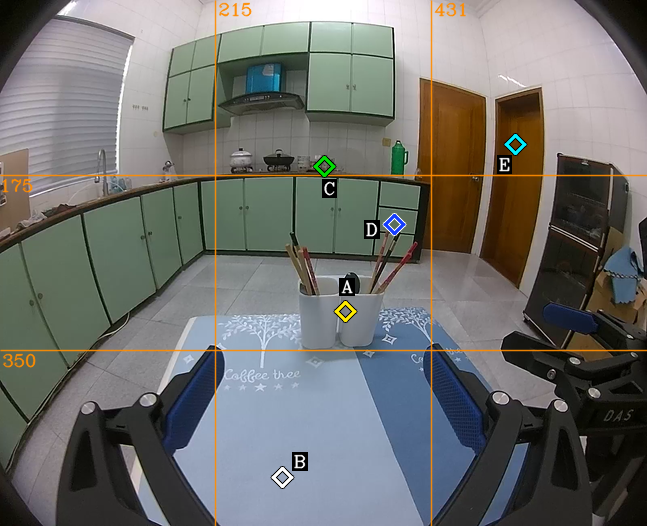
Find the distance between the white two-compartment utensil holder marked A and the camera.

1.4 feet.

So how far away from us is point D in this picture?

6.9 feet.

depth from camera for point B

0.7 feet.

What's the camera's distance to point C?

6.7 feet.

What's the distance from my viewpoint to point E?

6.0 feet.

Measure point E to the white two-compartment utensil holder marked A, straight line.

9.7 feet.

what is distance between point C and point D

2.6 feet.

